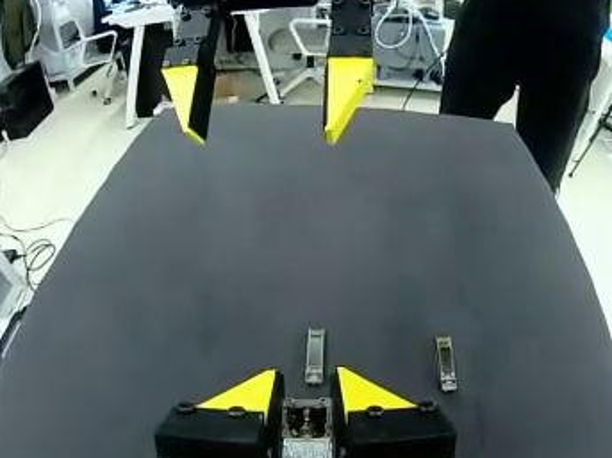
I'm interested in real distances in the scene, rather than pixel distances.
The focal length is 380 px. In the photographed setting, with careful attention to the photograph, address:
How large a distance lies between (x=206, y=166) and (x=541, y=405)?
0.509m

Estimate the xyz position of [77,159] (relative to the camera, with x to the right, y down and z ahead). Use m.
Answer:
(-1.413, -0.436, 2.004)

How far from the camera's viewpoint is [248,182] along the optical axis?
499mm

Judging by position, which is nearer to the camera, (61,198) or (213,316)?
(213,316)

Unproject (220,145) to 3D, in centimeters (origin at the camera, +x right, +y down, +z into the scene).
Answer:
(-13.3, -13.0, 56.7)

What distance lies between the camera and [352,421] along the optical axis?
8.1 cm

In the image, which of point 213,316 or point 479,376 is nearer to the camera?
point 479,376

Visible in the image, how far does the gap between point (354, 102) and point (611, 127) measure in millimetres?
3196

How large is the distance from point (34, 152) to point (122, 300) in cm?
256.1

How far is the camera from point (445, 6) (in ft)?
13.181

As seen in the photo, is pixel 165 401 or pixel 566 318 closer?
pixel 165 401

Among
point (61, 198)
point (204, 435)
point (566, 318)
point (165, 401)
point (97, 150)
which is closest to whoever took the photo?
point (204, 435)

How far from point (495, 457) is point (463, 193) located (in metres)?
0.332

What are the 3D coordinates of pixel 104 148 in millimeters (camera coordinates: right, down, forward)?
(-1243, -499, 2059)

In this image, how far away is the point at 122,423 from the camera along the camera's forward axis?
0.275 m

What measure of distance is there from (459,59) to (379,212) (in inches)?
24.93

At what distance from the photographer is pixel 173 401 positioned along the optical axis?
29.3 cm

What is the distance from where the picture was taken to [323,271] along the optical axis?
39.0cm

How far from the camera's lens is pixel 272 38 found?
2.174 metres

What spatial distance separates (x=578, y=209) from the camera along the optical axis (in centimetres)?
157.0

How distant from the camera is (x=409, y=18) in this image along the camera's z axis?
2.000 m

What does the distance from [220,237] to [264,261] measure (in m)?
0.066

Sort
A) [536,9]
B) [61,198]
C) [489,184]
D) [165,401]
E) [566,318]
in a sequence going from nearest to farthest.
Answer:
[165,401]
[566,318]
[489,184]
[536,9]
[61,198]
